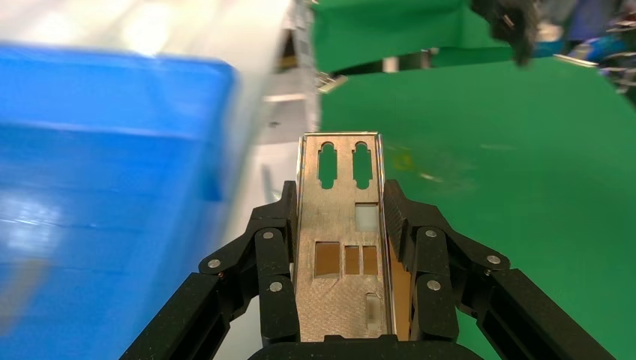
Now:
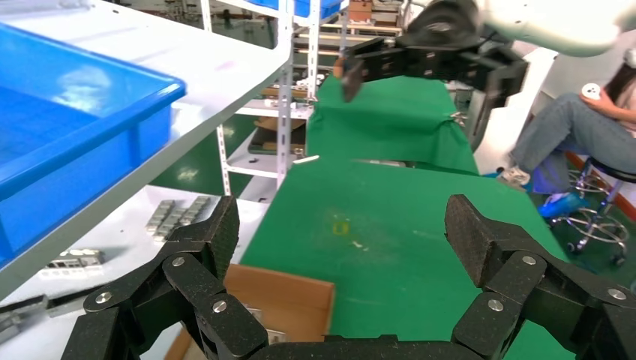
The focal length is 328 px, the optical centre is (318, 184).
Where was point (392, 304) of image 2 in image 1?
[486, 236]
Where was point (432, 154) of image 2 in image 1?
[457, 36]
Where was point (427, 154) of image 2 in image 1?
[452, 37]
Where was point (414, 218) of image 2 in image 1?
[477, 130]
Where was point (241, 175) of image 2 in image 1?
hidden
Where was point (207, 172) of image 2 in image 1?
hidden
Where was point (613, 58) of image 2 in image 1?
out of view
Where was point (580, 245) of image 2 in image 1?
hidden
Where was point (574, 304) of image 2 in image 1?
on the gripper
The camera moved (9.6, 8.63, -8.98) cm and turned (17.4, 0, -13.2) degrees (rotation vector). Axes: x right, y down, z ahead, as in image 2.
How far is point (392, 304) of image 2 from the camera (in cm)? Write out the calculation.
Match in image 1: (486, 236)
Lens distortion: small
Corrected for the turn = (486, 236) rotated by (-17.4, 0, 13.2) degrees = (476, 390)
Parallax in y = 390 - 304 = 86 px
Pixels from centre = 390 - 184 = 206 px
Depth = (focal length · move down - pixels from centre · move ahead) / parallax = (328 · 8.63 - 206 · (-8.98)) / 86 = (2830.64 - (-1849.88)) / 86 = 4680.52 / 86 = 54.4 cm
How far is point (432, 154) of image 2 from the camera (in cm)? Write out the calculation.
Match in image 1: (457, 36)
Lens distortion: small
Corrected for the turn = (457, 36) rotated by (-17.4, 0, 13.2) degrees = (465, 176)
Parallax in x = 465 - 432 = 33 px
Pixels from centre = 465 - 318 = 147 px
Depth = (focal length · move right - pixels from centre · move ahead) / parallax = (328 · 9.6 - 147 · (-8.98)) / 33 = (3148.8 - (-1320.06)) / 33 = 4468.86 / 33 = 135.4 cm
